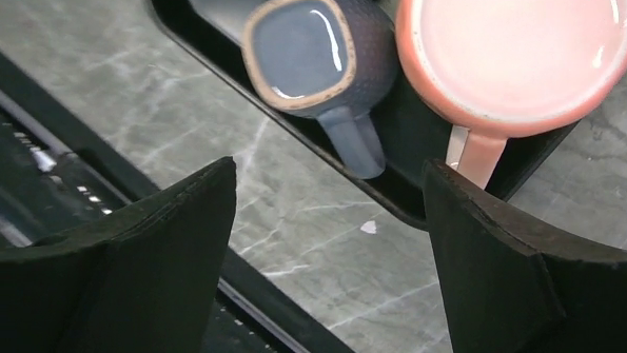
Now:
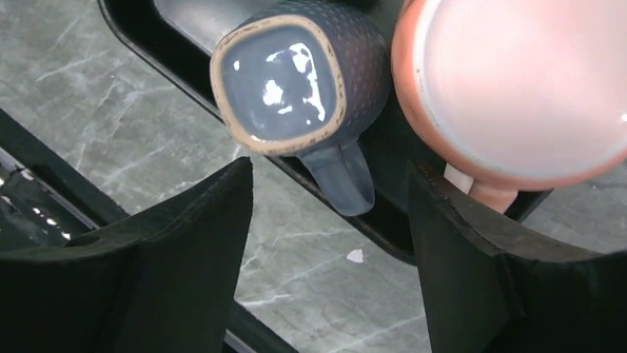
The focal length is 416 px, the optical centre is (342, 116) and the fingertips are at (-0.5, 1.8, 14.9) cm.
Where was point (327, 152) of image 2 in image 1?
[340, 111]
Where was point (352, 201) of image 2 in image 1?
[364, 164]
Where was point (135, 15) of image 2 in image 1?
[174, 8]
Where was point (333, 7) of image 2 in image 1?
out of view
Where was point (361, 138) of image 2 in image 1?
[373, 112]
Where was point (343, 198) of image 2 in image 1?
[355, 160]
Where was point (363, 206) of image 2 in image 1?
[374, 169]
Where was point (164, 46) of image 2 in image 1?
[199, 36]
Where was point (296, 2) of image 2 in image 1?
out of view
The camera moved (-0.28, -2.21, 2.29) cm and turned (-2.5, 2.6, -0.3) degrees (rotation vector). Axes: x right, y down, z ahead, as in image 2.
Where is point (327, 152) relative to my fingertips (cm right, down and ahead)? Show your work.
In image 1: (340, 111)
Lens distortion: small
Without the rotation = (340, 111) rotated by (2.5, -2.6, 0.3) degrees = (321, 93)
Shift in y = 93 - 152 = -59 px
Pixels from centre = 93 - 116 = -23 px
Depth = (focal length * move down - pixels from centre * move ahead) / shift = (416 * (-2.21) - (-23) * 2.29) / (-59) = (-919.36 - (-52.67)) / (-59) = -866.69 / (-59) = 14.7 cm
Right of the camera = (x - centre x) * depth / focal length = (327 - 342) * 14.7 / 416 = -0.5 cm
Down from the camera = (y - centre y) * depth / focal length = (152 - 116) * 14.7 / 416 = 1.3 cm
From the fingertips = (right, down, depth) - fingertips = (-0.5, 1.3, 14.7) - (-0.5, 1.8, 14.9) = (0.0, -0.5, -0.2) cm
If I closed now, would that point be between the fingertips? yes
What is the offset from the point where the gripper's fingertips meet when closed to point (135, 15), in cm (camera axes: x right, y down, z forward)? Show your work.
In image 1: (174, 8)
Lens distortion: small
Without the rotation = (174, 8) rotated by (2.5, -2.6, 0.3) degrees = (150, -15)
Shift in y = -15 - 15 = -30 px
Pixels from centre = -15 - 116 = -131 px
Depth = (focal length * move down - pixels from centre * move ahead) / shift = (416 * (-2.21) - (-131) * 2.29) / (-30) = (-919.36 - (-299.99)) / (-30) = -619.37 / (-30) = 20.6 cm
Right of the camera ≈ -10.4 cm
Down from the camera ≈ -5.1 cm
From the fingertips = (right, down, depth) - fingertips = (-10.4, -5.1, 20.6) - (-0.5, 1.8, 14.9) = (-9.9, -6.9, 5.7) cm
If I closed now, would that point be between the fingertips? no
